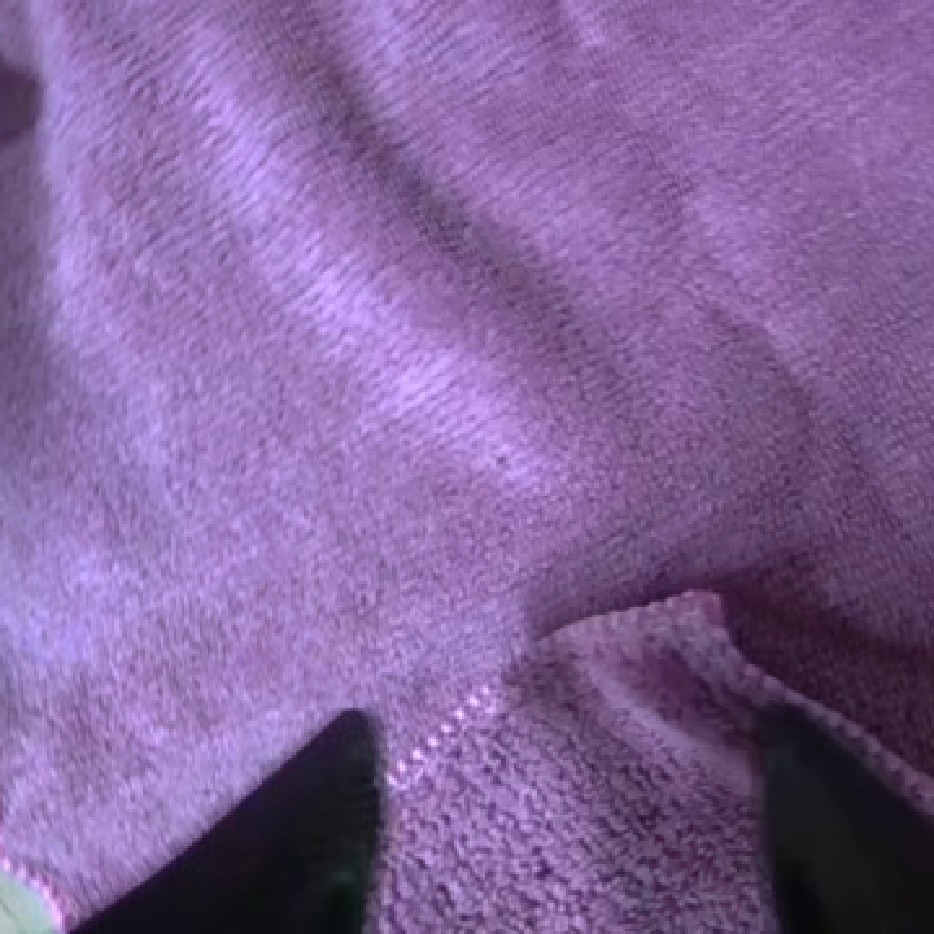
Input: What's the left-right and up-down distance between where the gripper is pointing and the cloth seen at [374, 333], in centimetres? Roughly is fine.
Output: 3 left / 3 up
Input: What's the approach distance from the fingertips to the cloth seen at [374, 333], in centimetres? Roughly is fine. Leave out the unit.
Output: 6
